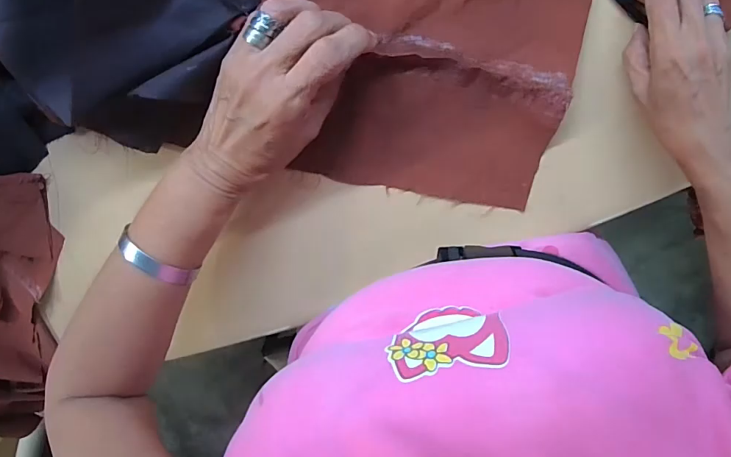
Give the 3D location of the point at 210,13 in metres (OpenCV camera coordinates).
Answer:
(-0.090, -0.118, 0.222)

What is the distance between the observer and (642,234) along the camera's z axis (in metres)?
1.13

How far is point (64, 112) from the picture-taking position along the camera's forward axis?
214mm

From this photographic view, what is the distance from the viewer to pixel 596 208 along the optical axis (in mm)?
300

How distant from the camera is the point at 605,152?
10.90 inches

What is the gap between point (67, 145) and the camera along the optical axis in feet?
0.95

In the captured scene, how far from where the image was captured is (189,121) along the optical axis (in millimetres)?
248

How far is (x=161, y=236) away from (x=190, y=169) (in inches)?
1.65

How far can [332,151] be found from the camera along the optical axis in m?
0.28

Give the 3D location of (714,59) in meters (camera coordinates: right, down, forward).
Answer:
(0.192, -0.091, 0.180)

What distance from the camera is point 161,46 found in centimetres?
21.2

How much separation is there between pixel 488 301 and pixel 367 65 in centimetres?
15.0

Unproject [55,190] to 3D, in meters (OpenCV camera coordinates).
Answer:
(-0.259, -0.026, 0.309)

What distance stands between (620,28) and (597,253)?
0.541ft

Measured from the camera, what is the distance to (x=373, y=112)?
10.55 inches
